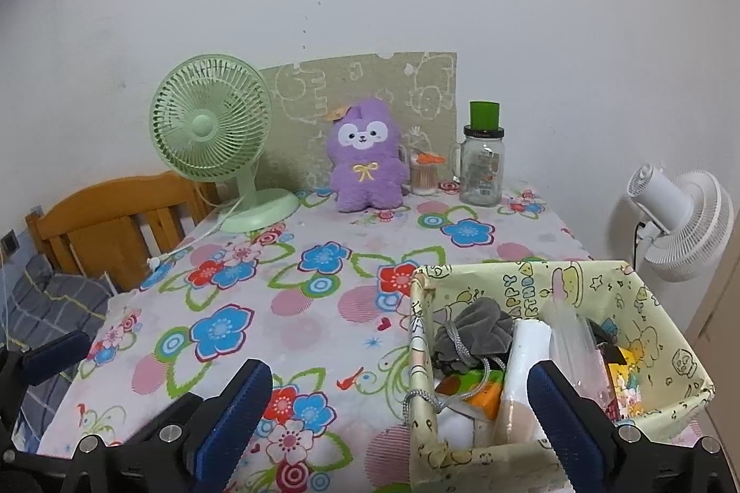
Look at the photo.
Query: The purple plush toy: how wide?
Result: 5.0 inches
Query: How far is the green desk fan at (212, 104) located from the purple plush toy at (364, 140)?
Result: 10.8 inches
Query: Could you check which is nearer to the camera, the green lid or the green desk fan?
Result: the green desk fan
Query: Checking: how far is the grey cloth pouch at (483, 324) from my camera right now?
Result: 8.5 inches
